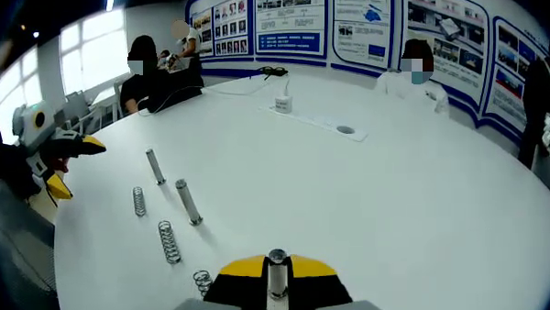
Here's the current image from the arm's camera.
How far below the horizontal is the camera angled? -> 32 deg
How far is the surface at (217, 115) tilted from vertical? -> 90 deg
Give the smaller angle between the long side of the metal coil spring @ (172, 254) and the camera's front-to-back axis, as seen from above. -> 34 deg
